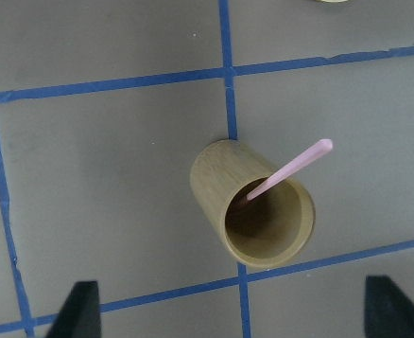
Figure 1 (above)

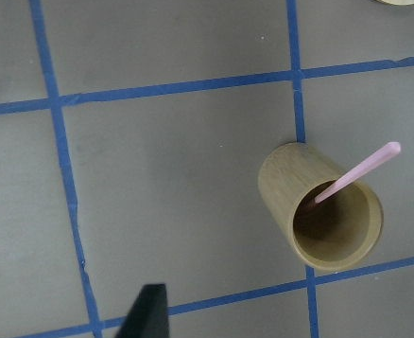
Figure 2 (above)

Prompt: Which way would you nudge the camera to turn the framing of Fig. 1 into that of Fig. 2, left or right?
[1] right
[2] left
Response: 2

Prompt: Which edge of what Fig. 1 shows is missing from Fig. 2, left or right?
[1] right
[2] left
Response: 1

